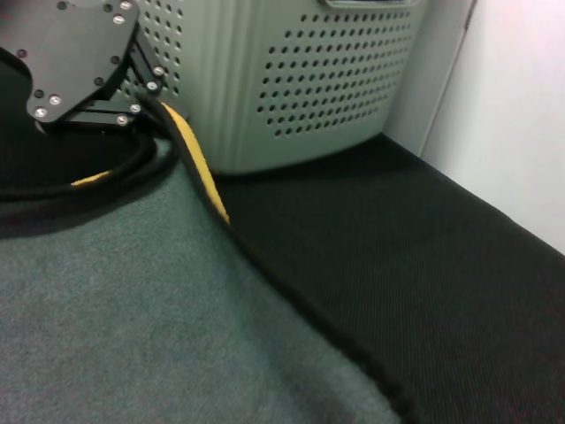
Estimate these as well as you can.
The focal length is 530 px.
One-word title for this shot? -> Laundry
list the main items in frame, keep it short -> Fabric, perforated basket, black gripper part, white panel
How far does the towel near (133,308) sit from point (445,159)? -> Approx. 32.3 cm
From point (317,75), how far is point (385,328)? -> Approx. 19.9 cm
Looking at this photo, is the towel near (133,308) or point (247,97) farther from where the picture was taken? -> Point (247,97)
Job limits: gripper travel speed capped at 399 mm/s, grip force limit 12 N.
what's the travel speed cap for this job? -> 399 mm/s
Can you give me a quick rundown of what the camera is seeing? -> A grey-green fabric with a dark edge is draped across the foreground, with a bit of yellow showing along its fold. Behind it is a green-grey plastic basket with rows of round holes, standing on a black textured surface next to a white panel. A black gripper part with screws reaches in at the upper left.
